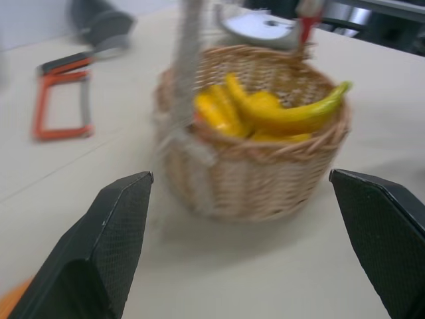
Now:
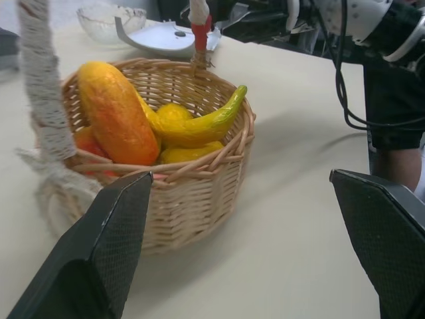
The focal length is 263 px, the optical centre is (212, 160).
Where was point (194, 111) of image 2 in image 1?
[284, 101]
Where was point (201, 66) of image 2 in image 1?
[299, 57]
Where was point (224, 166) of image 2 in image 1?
[318, 154]
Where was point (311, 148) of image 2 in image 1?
[399, 154]
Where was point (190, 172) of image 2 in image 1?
[286, 154]
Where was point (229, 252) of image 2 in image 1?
[301, 236]
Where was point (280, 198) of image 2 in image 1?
hidden
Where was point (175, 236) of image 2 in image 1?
[257, 210]
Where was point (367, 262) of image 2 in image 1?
on the gripper
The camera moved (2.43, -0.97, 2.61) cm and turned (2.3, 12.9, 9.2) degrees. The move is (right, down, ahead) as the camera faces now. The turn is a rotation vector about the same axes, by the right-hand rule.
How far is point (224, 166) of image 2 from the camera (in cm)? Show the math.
Same point in image 1: (318, 154)
Lens distortion: small
Corrected for the turn = (318, 154) rotated by (-2.3, -12.9, -9.2) degrees = (253, 153)
Disparity in x = 253 − 224 = 29 px
Pixels from centre = 253 − 212 = 41 px
Depth = (focal length × move right − pixels from centre × move ahead) ÷ disparity = (263 × 2.43 − 41 × 2.61) ÷ 29 = (639.09 − 107.01) ÷ 29 = 532.08 ÷ 29 = 18.3 cm
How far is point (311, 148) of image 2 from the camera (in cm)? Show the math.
Same point in image 1: (399, 154)
Lens distortion: small
Corrected for the turn = (399, 154) rotated by (-2.3, -12.9, -9.2) degrees = (319, 143)
Disparity in x = 319 − 311 = 8 px, too small to triangulate
Depth by eye ≈ 37.8 cm
